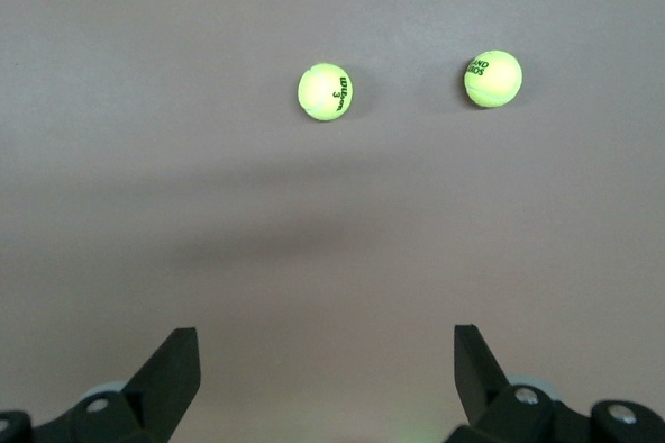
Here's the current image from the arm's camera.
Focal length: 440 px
gap fingertips the tennis ball at (x=493, y=74) = 42.2 cm
